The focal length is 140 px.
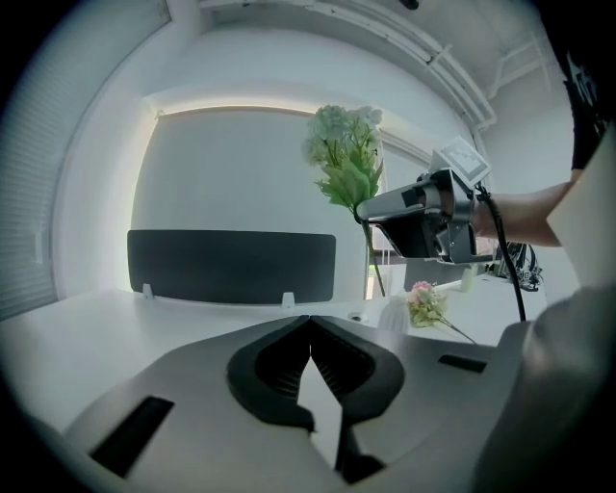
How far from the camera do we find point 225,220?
0.57 meters

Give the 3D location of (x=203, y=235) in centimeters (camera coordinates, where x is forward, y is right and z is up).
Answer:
(39.6, -32.5, 3.4)

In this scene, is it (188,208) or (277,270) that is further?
(188,208)

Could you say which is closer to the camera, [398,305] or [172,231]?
[398,305]

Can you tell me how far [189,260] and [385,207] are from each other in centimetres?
53.4

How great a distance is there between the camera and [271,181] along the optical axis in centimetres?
61.2

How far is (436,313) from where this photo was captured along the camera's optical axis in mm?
300

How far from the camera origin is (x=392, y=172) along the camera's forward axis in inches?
31.93

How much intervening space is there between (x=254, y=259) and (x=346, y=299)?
1.656ft

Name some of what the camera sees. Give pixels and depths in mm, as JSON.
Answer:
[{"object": "pale vase", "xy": [391, 313], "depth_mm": 232}]

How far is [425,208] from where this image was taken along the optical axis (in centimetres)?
13.7

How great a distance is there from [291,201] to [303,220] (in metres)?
0.10

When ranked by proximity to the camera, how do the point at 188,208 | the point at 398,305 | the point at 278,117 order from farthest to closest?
the point at 278,117
the point at 188,208
the point at 398,305

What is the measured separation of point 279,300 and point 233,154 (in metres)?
0.67

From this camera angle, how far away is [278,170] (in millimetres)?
618

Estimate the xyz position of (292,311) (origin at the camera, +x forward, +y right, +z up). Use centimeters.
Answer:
(44.3, -5.2, -21.0)

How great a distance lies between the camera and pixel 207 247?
1.316 feet

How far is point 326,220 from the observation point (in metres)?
0.67
